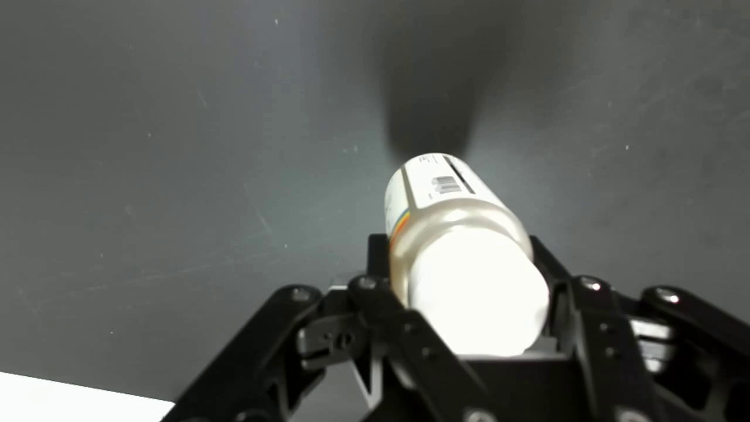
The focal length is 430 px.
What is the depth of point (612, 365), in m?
0.084
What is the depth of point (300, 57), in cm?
24.2
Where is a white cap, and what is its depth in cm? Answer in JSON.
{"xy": [477, 285], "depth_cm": 13.0}
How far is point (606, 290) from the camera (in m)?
0.122
